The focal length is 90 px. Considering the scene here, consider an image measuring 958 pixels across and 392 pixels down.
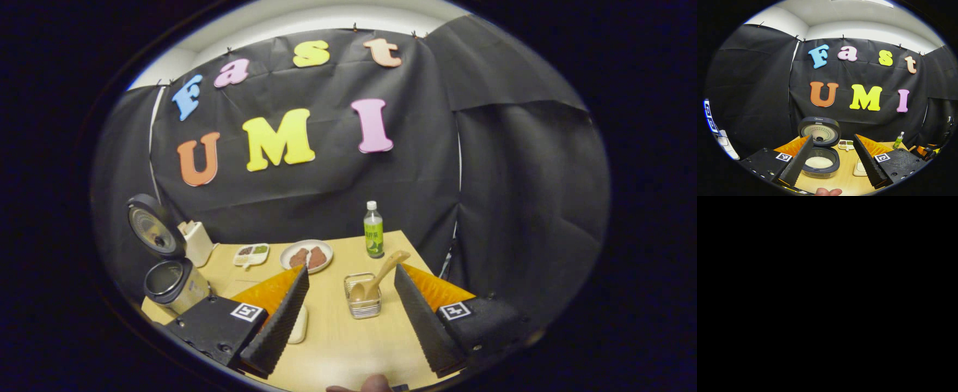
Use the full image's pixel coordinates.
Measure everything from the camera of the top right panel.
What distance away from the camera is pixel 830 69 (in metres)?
0.891

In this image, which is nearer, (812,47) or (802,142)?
(802,142)

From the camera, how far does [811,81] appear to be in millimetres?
947

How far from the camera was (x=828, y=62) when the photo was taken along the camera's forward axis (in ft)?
2.927

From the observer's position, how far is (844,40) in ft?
2.689

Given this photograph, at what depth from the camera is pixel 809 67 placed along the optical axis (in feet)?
3.133

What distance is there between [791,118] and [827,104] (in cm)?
51.9

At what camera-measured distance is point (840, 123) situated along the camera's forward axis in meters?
0.863

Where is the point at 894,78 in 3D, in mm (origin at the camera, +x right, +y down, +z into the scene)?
(698, -244, 689)

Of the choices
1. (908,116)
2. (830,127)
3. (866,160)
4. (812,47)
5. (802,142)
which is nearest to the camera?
(866,160)

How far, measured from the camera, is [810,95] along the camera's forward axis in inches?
37.24

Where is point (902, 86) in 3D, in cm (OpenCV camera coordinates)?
(77.0, -14.8, 65.0)

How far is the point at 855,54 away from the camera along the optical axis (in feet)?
2.624

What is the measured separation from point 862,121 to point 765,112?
3.319 ft

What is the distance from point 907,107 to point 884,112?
0.288 metres

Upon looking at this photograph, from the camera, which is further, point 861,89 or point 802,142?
point 861,89

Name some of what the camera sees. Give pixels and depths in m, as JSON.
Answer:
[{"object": "green bottle", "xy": [898, 140], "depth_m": 0.442}, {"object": "rice cooker", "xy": [821, 163], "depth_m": 0.363}, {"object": "small divided dish", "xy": [846, 144], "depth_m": 0.642}]

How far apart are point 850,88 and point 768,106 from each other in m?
0.881
